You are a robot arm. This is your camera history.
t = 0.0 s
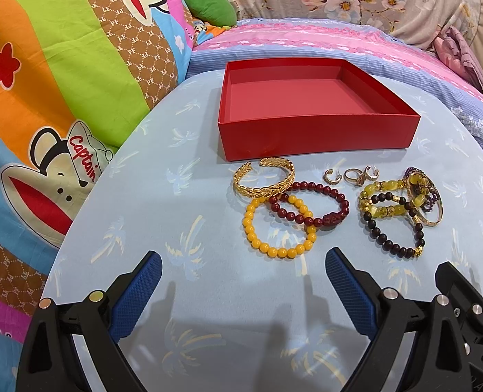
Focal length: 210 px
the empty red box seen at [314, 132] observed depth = 20 cm
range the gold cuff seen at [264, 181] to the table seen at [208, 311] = 13 cm
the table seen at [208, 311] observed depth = 14 cm
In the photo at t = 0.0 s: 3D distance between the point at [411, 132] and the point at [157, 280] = 30 cm
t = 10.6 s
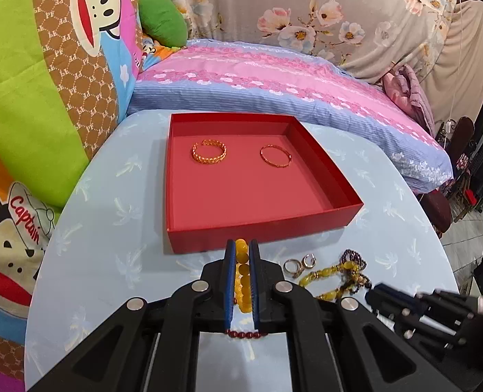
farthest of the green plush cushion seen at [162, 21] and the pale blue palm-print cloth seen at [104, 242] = the green plush cushion
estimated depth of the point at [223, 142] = 38 cm
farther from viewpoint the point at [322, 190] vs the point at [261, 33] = the point at [261, 33]
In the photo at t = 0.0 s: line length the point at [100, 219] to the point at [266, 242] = 18 cm
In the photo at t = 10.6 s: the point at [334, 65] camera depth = 107 cm
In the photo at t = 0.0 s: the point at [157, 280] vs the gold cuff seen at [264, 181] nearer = the point at [157, 280]
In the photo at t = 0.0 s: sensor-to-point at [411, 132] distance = 19 cm
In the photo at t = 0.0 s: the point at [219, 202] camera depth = 20 cm
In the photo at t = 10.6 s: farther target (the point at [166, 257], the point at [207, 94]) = the point at [207, 94]
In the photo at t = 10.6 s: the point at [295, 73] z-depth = 75 cm
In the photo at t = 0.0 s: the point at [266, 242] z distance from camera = 17 cm
